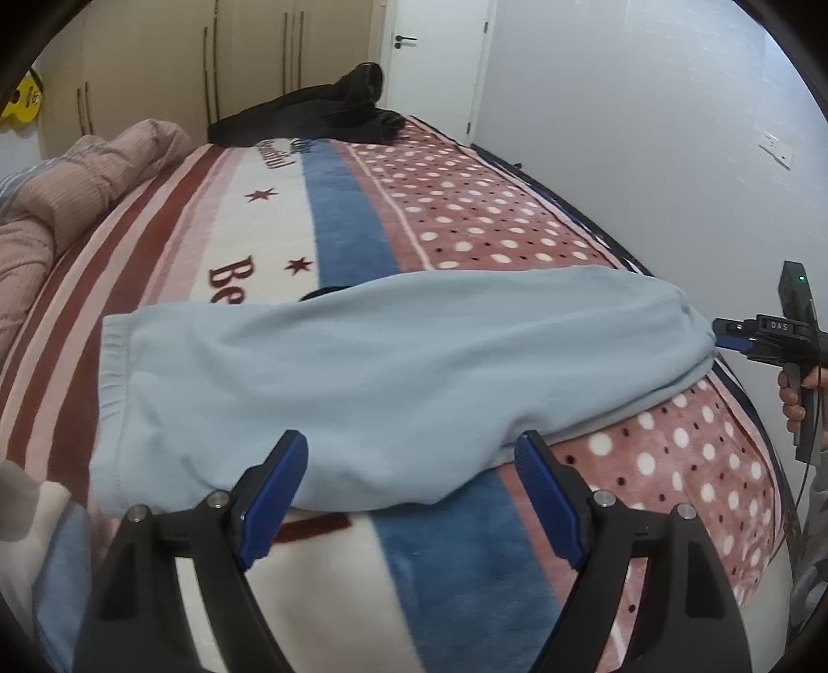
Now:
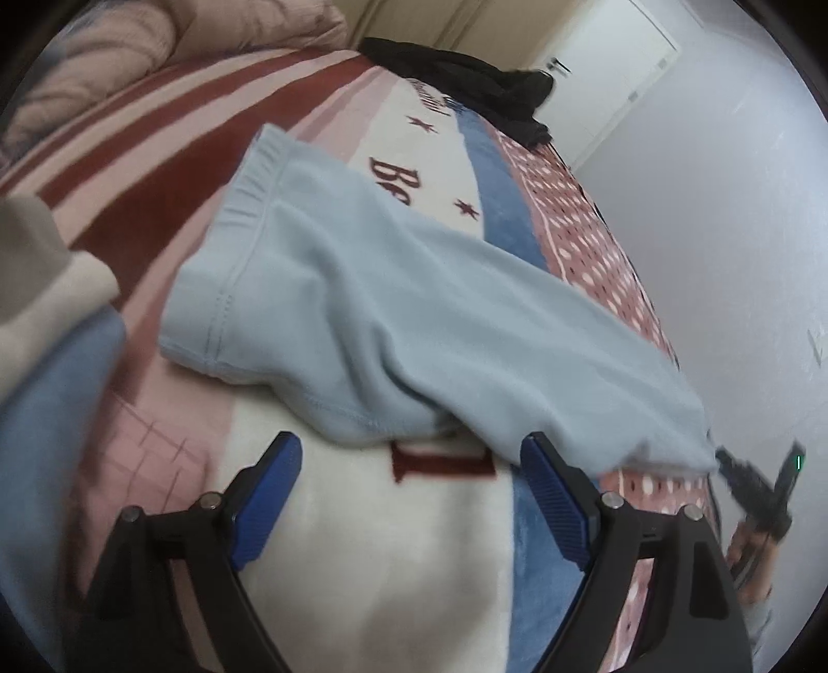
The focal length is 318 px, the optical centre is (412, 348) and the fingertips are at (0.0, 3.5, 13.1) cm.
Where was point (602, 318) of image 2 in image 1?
[470, 288]
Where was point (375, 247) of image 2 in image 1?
[196, 376]
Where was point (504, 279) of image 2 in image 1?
[324, 327]
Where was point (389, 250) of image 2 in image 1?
[204, 374]
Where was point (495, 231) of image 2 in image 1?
[331, 270]
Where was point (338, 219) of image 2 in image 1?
[172, 364]
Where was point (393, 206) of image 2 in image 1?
[212, 324]
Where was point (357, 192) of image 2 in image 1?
[185, 328]
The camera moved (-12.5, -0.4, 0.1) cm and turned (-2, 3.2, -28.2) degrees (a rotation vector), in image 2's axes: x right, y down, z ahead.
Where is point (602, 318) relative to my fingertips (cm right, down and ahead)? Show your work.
In image 1: (470, 288)
Lens distortion: too large to triangulate
Depth by eye ~ 25.0 cm
Right of the camera ~ 17.3 cm
Down from the camera ~ -2.7 cm
Offset = (right, down, depth) - fingertips = (17.3, -2.7, 25.0) - (0.0, 3.5, 13.1) = (17.3, -6.2, 11.9) cm
Would the fingertips close on that exact spot? no
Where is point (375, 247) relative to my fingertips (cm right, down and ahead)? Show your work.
In image 1: (196, 376)
Lens distortion: too large to triangulate
Depth by eye ~ 17.0 cm
Right of the camera ~ -2.0 cm
Down from the camera ~ -5.7 cm
Offset = (right, down, depth) - fingertips = (-2.0, -5.7, 17.0) - (0.0, 3.5, 13.1) = (-2.0, -9.2, 3.9) cm
Would the fingertips close on that exact spot? no
